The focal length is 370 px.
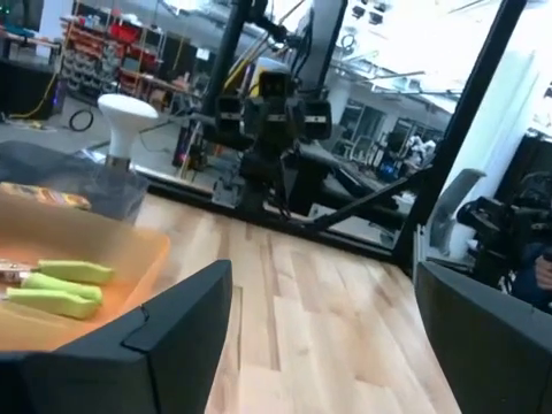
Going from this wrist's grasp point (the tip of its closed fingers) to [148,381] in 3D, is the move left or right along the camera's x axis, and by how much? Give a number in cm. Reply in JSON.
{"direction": "left", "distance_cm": 3.5}

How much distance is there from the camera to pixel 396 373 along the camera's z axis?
0.437 m

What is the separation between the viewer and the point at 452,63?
14.100ft

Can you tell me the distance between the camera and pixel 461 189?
248.3 centimetres

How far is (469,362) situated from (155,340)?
0.065m

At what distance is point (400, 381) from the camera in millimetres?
424

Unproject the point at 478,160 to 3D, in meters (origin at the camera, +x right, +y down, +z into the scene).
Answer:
(2.103, -0.482, 3.762)

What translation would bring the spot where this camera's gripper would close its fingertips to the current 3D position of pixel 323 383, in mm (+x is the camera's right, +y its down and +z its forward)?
(34, 161, 268)

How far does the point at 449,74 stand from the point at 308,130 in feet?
14.650

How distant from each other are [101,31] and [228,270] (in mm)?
4893

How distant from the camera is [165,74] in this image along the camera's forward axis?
4.286 meters

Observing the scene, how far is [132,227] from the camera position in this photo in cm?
43.3

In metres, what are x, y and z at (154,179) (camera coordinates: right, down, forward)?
(-0.254, -0.057, 0.793)

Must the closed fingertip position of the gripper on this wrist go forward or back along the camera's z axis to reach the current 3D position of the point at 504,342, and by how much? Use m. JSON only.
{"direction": "back", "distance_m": 0.042}

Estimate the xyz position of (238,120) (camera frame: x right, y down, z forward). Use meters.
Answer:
(-0.061, -0.143, 0.617)

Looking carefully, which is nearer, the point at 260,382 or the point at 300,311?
the point at 260,382

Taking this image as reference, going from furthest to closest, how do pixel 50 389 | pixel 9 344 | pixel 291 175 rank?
pixel 291 175 → pixel 9 344 → pixel 50 389

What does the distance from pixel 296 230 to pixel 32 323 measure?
22.76 inches

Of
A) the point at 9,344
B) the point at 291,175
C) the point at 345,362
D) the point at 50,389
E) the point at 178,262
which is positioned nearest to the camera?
the point at 50,389

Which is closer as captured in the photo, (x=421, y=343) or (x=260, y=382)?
(x=260, y=382)

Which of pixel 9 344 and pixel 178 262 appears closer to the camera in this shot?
pixel 9 344

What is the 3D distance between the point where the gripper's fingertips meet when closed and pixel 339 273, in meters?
0.589

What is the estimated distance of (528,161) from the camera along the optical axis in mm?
3817

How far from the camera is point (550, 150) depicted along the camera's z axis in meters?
3.734

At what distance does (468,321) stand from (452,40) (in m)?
5.002

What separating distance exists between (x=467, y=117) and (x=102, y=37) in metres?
4.477

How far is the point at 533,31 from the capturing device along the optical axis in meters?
3.388
